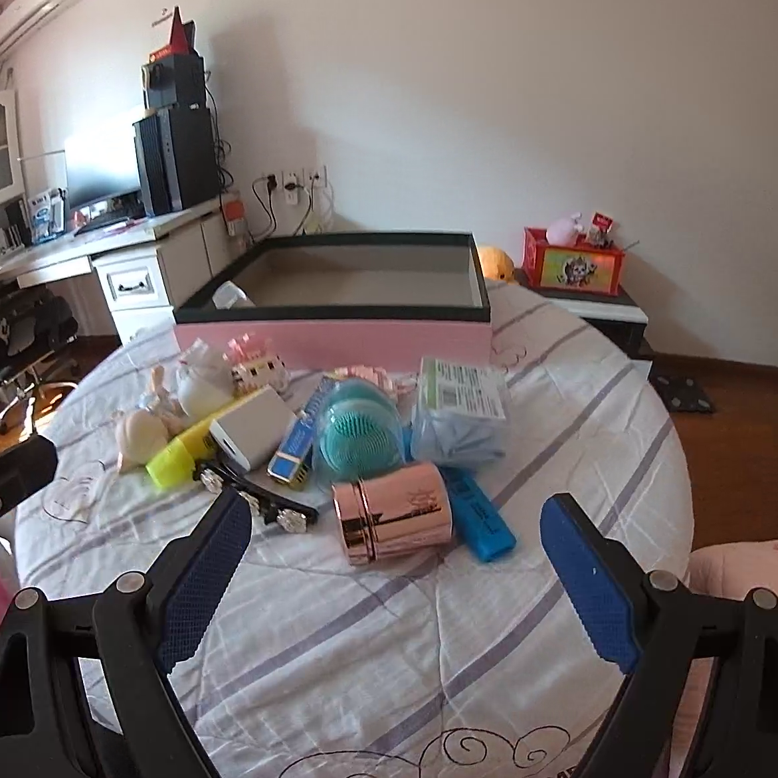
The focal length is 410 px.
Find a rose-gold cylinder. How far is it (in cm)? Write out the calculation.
Position in the image: (393, 512)
Opposite edges: (339, 527), (449, 499)
Span in pixels = sqrt((449 - 339)^2 + (527 - 499)^2) = 114 px
Actual span: about 5.2 cm
Depth = focal length * actual span / span in pixels = 410 * 5.2 / 114 = 18.7 cm
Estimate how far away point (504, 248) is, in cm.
142.9
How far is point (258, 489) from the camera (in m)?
0.226
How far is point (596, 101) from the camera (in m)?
1.053
